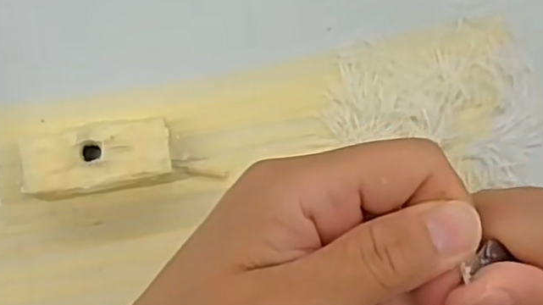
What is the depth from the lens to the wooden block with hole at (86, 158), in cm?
29.6
